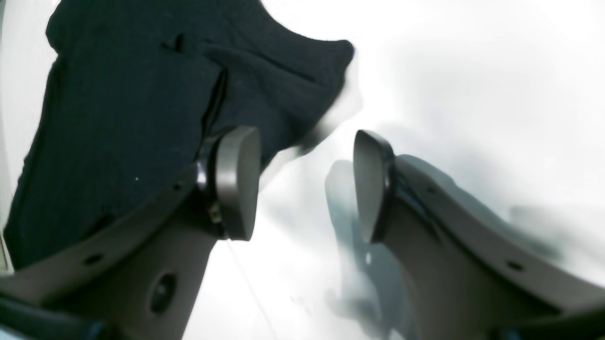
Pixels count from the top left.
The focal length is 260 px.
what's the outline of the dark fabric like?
It's irregular, with a tapered flap sticking out towards the middle of the photo.

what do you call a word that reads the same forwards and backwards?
It's called a palindrome.

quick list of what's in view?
dark fabric, two black gripper fingers, white surface

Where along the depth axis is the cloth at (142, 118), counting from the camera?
About 268 millimetres.

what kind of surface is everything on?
a plain white surface

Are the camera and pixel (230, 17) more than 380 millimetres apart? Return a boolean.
False

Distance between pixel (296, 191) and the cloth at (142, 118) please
About 196 millimetres.

